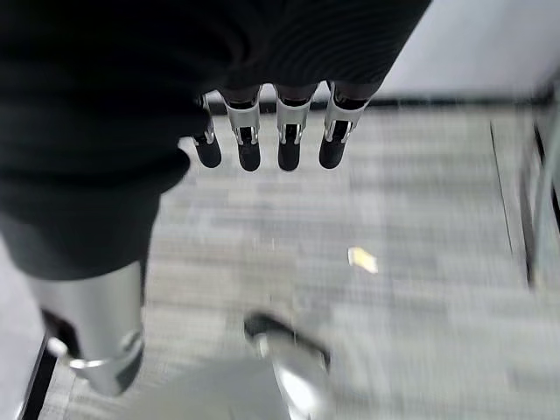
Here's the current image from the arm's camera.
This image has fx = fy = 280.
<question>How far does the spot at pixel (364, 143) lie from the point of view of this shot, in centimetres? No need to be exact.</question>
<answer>Roughly 73 centimetres.</answer>
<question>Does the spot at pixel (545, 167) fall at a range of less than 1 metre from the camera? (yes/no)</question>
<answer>Yes.</answer>
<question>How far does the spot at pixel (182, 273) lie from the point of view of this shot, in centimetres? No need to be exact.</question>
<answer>Roughly 71 centimetres.</answer>
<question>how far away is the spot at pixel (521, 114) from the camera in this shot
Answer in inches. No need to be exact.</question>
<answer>Roughly 26 inches.</answer>
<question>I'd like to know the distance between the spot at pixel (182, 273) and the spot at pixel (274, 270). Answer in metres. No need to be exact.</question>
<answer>Roughly 0.24 metres.</answer>
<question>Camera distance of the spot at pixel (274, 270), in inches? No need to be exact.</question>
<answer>Roughly 26 inches.</answer>
